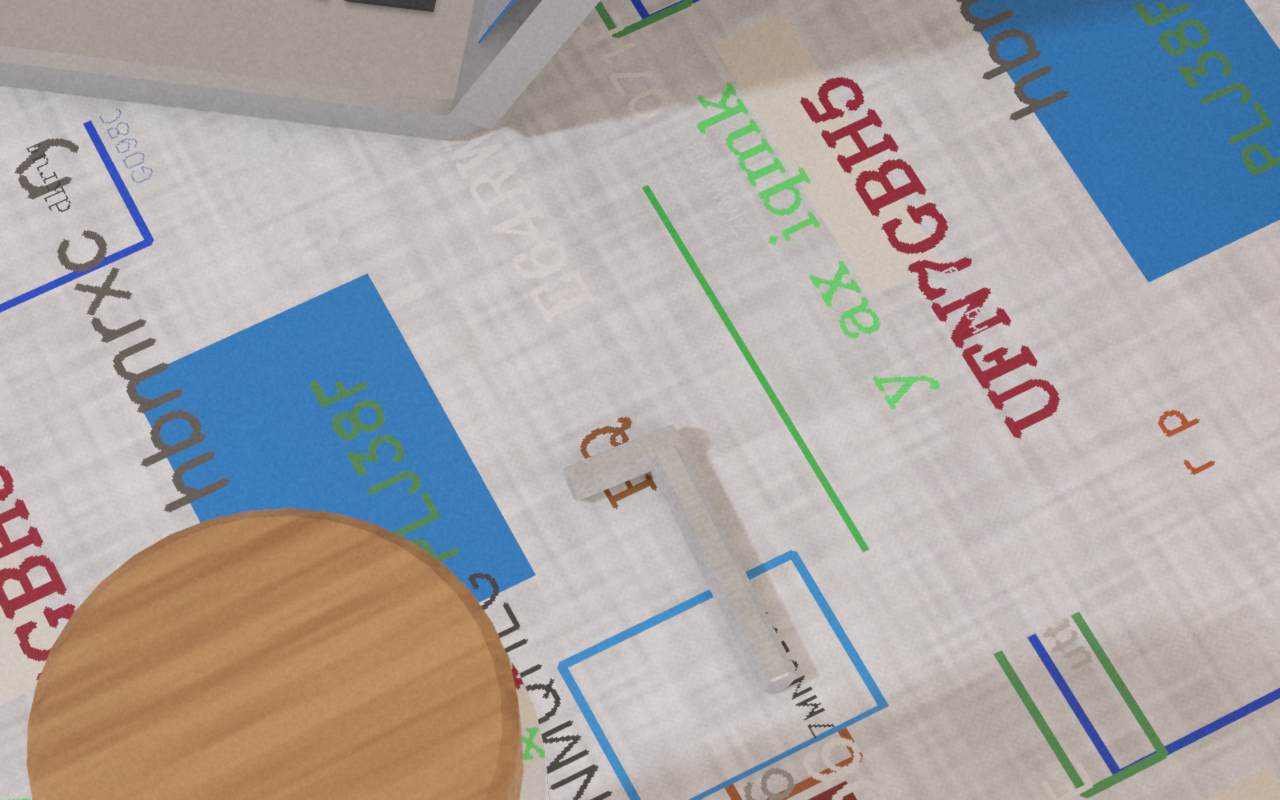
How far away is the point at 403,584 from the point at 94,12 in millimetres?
227

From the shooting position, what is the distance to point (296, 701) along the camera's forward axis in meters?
0.423

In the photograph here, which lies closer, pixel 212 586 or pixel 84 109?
pixel 212 586

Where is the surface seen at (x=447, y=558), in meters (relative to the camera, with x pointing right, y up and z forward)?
(-0.032, -0.026, 0.590)

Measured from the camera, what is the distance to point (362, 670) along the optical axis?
42.4cm

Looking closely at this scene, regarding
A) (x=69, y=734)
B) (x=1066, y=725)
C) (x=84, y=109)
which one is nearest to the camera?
(x=69, y=734)

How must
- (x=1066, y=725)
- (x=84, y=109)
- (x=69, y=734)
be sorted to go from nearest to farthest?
1. (x=69, y=734)
2. (x=1066, y=725)
3. (x=84, y=109)

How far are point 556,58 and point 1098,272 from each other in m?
0.104

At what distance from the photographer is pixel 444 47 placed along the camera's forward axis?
2.041ft

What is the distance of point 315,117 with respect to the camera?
625mm

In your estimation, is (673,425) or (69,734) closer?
(69,734)

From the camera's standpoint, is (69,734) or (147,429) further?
(147,429)

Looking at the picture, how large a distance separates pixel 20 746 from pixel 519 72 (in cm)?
14.0

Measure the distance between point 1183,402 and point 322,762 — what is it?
0.748ft

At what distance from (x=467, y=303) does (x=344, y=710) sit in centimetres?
19.8

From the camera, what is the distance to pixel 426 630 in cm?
42.7

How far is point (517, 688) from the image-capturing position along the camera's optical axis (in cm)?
44.3

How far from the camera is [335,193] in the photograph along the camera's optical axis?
24.52 inches

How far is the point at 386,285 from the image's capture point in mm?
614

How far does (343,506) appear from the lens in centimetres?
59.5

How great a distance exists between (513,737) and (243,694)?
0.107 feet

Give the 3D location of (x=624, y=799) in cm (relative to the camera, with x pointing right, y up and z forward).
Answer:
(-0.2, -6.4, 57.0)

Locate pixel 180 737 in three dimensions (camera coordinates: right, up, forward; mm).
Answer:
(-55, -40, 421)
